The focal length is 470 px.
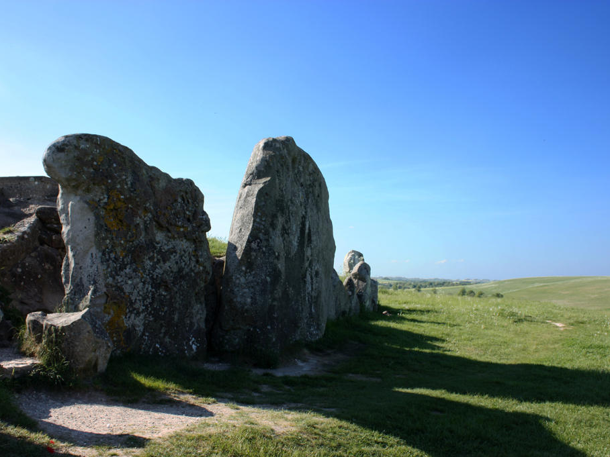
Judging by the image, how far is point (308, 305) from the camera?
13.3 metres

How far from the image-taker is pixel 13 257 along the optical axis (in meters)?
10.4

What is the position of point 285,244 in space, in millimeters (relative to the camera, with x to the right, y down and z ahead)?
(-506, 410, 11870)

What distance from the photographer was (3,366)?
20.5 ft

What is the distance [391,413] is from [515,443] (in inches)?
67.0

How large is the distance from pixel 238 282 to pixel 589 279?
46.4 meters

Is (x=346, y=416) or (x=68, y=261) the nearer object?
(x=346, y=416)

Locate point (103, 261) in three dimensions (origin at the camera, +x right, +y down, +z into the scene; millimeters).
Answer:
(-3662, 597, 8447)

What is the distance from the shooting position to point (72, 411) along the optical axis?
233 inches

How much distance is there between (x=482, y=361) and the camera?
40.4 ft

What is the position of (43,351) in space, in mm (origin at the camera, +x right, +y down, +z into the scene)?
(-3769, 1771, 6700)

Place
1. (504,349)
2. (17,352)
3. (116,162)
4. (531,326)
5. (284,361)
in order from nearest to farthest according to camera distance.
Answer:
(17,352) < (116,162) < (284,361) < (504,349) < (531,326)

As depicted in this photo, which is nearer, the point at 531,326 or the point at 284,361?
the point at 284,361

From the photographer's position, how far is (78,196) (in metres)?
8.45

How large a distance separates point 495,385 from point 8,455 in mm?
8443

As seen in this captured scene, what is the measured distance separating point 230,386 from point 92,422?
3.02m

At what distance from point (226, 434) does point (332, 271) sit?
12.0 meters

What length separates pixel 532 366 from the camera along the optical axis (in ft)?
37.7

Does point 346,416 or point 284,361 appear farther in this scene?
point 284,361

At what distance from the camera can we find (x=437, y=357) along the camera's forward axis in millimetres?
12576

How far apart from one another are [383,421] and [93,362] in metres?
4.34

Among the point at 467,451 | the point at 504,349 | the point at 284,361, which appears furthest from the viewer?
the point at 504,349

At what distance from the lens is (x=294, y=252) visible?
489 inches
